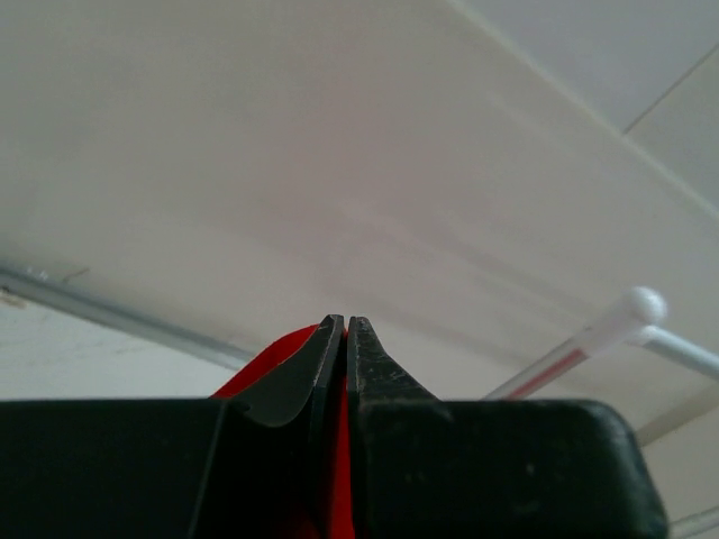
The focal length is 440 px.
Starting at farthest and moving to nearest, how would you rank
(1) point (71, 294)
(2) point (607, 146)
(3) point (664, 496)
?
(3) point (664, 496) > (1) point (71, 294) > (2) point (607, 146)

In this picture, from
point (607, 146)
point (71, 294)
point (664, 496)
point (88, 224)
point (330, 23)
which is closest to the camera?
point (330, 23)

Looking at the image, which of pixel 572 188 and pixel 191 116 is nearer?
pixel 191 116

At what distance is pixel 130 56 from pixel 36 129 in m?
0.145

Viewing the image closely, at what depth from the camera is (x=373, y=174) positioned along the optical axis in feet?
1.666

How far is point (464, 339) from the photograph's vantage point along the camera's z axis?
0.699 metres

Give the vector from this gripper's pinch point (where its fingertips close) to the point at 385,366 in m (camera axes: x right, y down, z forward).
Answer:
(0.011, 0.004, -0.053)

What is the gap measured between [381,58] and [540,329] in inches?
18.63

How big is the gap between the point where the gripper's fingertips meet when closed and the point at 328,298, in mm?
489

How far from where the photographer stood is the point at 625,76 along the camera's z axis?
0.466 m

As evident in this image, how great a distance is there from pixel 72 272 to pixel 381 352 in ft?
2.101

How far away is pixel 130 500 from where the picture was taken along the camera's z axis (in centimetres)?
2.9

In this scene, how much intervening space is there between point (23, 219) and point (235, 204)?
271 millimetres

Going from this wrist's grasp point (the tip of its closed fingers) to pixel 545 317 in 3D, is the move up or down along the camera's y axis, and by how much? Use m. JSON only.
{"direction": "down", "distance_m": 0.047}

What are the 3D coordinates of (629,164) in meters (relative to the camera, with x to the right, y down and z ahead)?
(0.314, -0.131, 0.512)

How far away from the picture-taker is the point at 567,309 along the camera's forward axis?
66.0cm

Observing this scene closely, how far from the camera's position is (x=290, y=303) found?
0.644 m

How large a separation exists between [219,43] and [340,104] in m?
0.129

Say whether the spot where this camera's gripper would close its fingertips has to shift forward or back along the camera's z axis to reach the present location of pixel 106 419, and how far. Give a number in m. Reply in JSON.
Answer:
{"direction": "back", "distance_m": 0.117}

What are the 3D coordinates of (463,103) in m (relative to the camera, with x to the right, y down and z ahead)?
(0.106, -0.181, 0.459)

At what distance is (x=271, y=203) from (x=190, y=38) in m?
0.189

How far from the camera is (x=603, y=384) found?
0.782 metres

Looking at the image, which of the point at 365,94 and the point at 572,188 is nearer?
the point at 365,94

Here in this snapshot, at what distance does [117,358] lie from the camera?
1.970 ft

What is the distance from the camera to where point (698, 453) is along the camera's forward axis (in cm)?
79.6

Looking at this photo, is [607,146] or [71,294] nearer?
[607,146]

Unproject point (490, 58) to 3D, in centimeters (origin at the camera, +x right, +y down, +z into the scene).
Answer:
(12.7, -21.6, 43.4)
